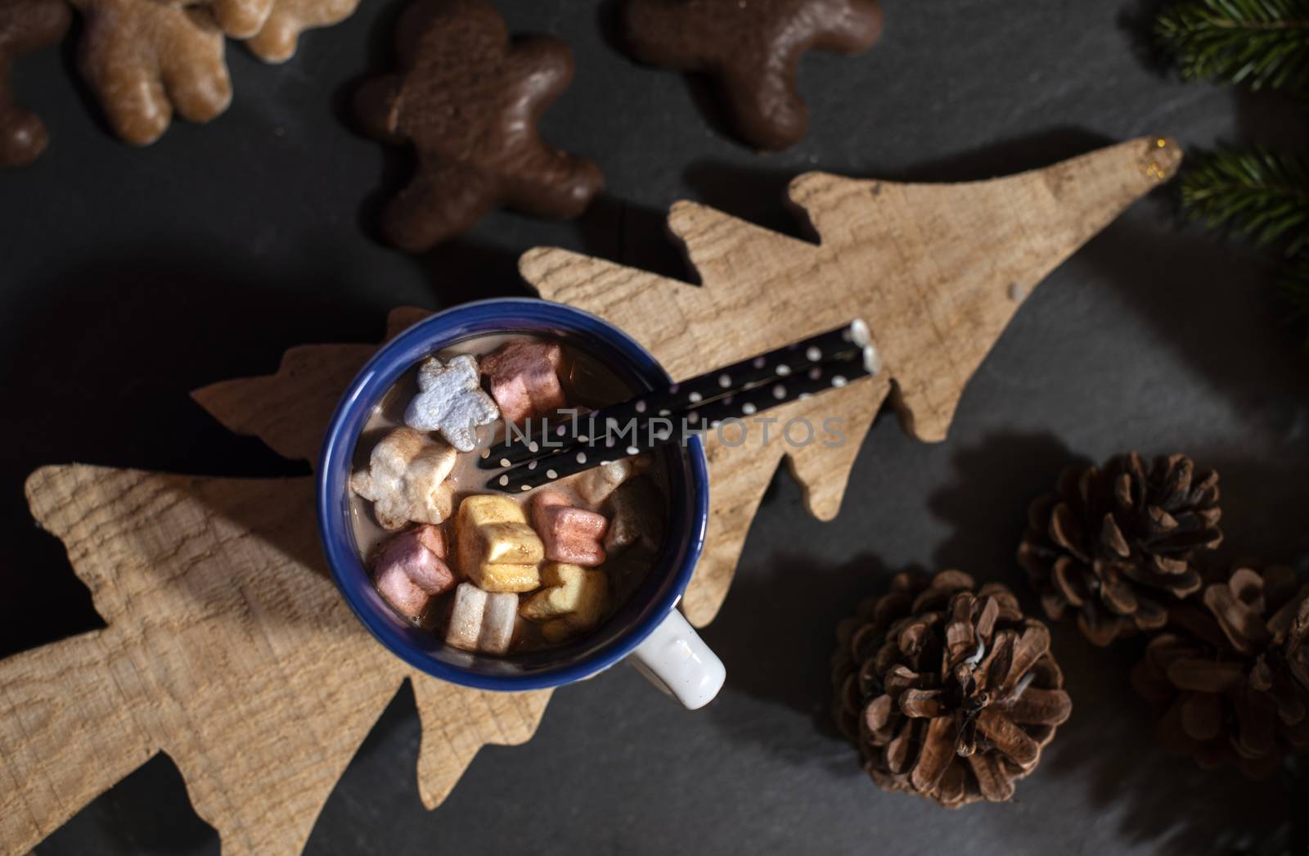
1. How far is the mini marshmallow @ (407,479) located from the hot chocolate in mug @ (632,617)? A rough figure will do.
2 in
2. How far is the pine cone @ (948,689) located from the snowflake shaped marshmallow @ (452,401)? A rough figure will do.
6 in
3. How far is the yellow marshmallow @ (497,545) located from the black polka dot straw @ (682,410)? A rough figure will do.
2 in
